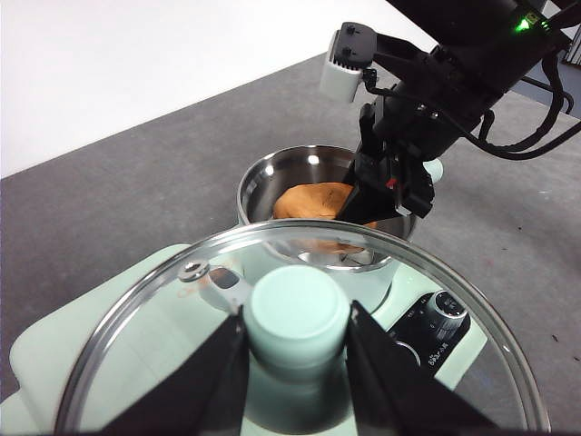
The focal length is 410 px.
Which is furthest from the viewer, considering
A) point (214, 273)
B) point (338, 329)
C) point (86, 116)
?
point (86, 116)

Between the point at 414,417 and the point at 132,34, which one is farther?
the point at 132,34

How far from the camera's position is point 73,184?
0.548 m

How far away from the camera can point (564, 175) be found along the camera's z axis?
0.647 m

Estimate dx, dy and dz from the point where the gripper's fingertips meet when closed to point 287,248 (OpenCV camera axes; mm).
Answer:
(-4, -13, 52)

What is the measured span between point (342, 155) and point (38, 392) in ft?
1.051

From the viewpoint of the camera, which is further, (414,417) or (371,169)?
(371,169)

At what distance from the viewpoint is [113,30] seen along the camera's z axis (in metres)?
0.555

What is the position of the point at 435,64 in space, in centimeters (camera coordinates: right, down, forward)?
(9.5, -10.6, 28.7)

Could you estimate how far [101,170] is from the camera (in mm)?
573

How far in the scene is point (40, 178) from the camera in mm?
553

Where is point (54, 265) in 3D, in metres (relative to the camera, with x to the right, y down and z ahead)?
(-0.266, 0.052, 0.456)

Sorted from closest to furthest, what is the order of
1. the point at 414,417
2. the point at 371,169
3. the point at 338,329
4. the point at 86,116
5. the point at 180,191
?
the point at 414,417 < the point at 338,329 < the point at 371,169 < the point at 180,191 < the point at 86,116

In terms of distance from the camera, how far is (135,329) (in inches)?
6.08

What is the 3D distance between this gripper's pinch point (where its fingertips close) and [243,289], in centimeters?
4.3

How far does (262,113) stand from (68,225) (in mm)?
354

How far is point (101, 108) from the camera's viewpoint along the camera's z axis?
60.0 centimetres

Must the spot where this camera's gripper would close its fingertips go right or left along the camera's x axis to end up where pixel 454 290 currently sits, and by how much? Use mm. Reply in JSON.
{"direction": "right", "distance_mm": 62}

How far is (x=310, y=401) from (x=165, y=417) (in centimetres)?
4.8

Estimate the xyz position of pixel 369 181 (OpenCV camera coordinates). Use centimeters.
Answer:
(5.8, -3.0, 33.2)

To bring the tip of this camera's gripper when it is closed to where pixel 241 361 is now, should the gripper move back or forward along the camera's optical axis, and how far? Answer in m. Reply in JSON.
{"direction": "back", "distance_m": 0.034}

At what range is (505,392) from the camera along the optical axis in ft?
1.281

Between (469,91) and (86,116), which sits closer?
(469,91)

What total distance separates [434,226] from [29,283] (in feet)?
1.575

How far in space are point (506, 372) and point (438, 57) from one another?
222 millimetres

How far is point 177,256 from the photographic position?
169mm

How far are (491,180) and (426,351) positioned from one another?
370mm
